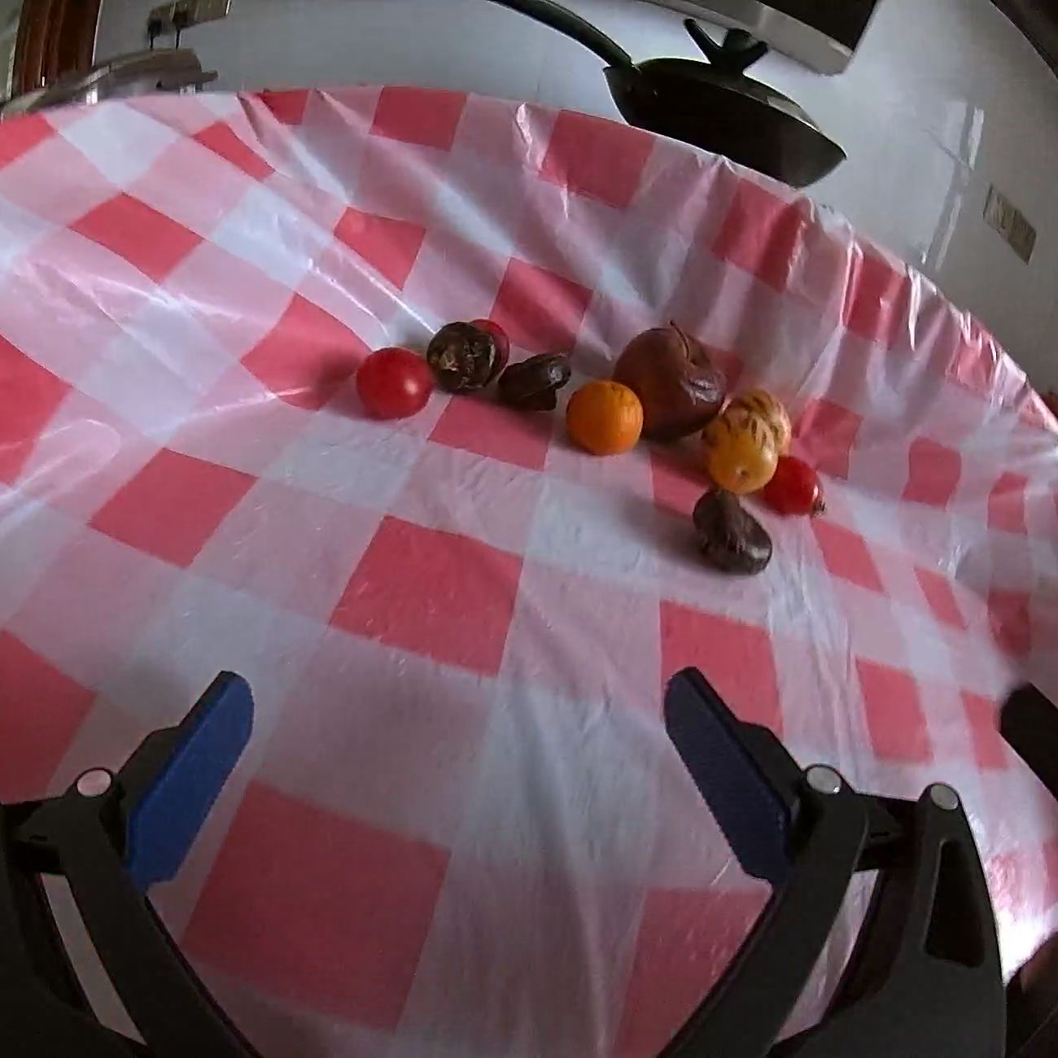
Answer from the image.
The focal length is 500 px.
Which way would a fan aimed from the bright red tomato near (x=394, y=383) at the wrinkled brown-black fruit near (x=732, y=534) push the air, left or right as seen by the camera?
right
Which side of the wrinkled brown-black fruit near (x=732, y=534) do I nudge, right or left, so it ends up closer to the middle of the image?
right
